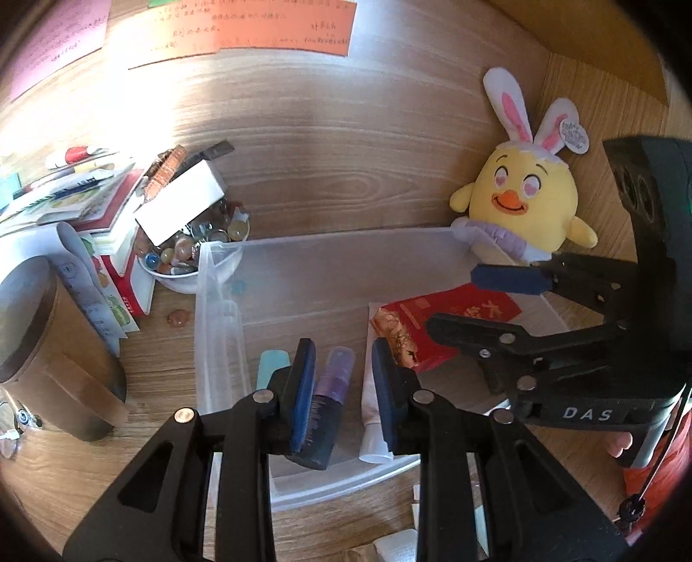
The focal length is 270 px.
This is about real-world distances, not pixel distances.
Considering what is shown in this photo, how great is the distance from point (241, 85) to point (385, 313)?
0.771ft

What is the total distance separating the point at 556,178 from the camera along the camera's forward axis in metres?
0.222

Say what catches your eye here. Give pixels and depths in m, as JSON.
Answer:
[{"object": "bin", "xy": [328, 246], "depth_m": 0.197}, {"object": "purple bottle", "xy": [330, 381], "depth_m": 0.166}, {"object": "plush chick", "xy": [523, 202], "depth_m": 0.246}, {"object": "white tube", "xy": [371, 415], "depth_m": 0.155}, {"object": "desk", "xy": [346, 172], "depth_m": 0.284}]

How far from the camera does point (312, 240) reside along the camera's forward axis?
18.8 cm

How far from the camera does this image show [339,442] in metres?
0.157

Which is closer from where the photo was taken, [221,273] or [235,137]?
[221,273]

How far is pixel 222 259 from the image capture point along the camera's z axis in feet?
0.568

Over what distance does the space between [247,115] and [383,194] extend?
0.189 metres

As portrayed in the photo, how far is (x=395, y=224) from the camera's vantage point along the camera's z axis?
1.187 feet

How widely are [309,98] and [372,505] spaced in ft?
1.097

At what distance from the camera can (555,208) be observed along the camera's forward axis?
0.747 feet

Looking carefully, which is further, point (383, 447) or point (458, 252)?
point (458, 252)

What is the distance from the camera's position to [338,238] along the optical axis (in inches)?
7.67

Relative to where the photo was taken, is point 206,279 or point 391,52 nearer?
point 206,279

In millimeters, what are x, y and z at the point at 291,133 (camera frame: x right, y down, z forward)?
(-54, -144, 230)

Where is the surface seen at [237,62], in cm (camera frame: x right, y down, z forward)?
(-9.6, -19.1, 16.1)

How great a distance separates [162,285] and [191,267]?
0.084 metres

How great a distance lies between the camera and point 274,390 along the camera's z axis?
85mm
